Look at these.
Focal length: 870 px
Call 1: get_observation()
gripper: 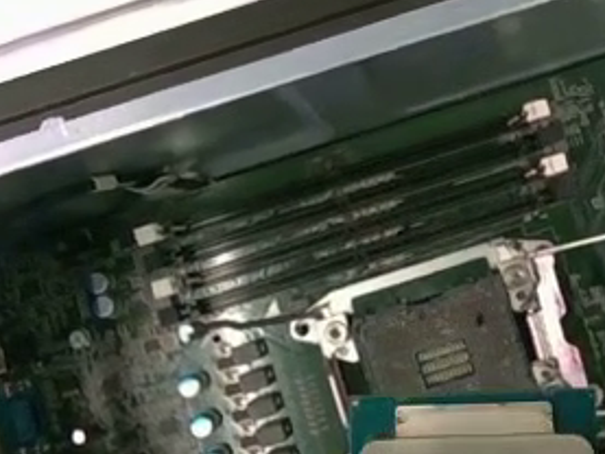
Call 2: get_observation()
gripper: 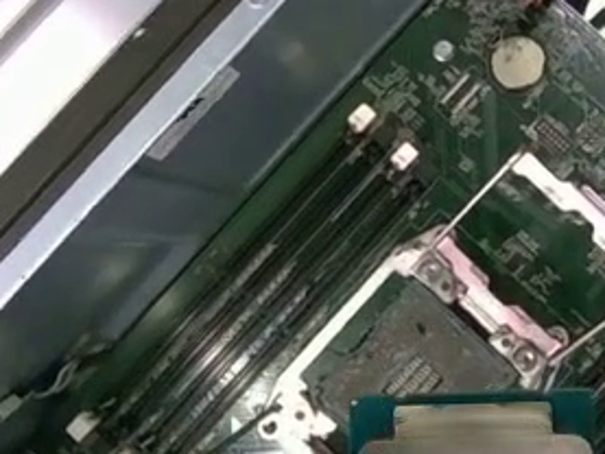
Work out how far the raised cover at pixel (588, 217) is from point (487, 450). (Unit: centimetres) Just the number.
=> 17.5
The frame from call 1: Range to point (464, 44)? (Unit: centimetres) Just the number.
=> 24.0
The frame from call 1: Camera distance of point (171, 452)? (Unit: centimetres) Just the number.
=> 33.6
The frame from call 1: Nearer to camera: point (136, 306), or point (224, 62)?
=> point (224, 62)
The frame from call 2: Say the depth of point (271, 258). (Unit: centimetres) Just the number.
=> 32.1
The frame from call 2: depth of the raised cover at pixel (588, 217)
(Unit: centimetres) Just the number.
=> 30.7
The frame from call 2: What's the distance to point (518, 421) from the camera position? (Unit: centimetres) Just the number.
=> 15.8
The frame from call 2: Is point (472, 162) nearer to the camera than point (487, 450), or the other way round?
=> point (487, 450)
